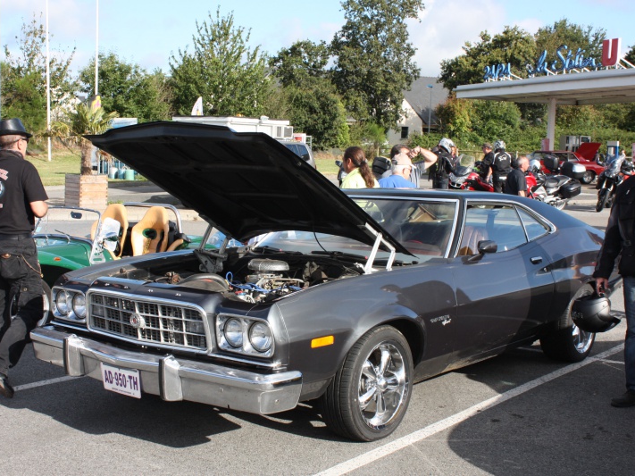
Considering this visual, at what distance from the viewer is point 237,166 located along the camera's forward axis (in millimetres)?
4685

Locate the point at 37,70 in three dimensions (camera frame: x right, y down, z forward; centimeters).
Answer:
(-1811, -1078, 4749)

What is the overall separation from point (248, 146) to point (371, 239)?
1.08 m

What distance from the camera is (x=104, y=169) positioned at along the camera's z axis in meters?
33.3

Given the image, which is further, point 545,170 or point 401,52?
point 401,52

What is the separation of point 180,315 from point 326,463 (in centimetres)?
113

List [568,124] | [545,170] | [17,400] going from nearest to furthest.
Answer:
[17,400], [545,170], [568,124]

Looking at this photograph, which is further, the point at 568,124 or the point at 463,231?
the point at 568,124

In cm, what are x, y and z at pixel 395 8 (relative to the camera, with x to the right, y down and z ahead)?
(762, -2251, 7260)

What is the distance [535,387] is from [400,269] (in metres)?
1.64

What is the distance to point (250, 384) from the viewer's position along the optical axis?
3685mm

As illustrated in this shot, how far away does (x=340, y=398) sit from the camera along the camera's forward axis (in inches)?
160

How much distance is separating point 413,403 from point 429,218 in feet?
4.34

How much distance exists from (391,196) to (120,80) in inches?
1477

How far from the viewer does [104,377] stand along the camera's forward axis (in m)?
4.18

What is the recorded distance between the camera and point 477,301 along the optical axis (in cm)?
495

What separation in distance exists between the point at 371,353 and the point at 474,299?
1033mm

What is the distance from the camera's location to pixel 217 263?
18.1ft

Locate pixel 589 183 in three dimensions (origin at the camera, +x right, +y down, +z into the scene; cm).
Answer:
(1204, -241, 3284)

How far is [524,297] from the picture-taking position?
5.37 metres

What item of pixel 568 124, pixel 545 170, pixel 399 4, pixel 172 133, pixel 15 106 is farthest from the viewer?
pixel 399 4

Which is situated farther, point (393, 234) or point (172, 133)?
point (393, 234)

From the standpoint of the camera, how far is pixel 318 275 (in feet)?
16.4
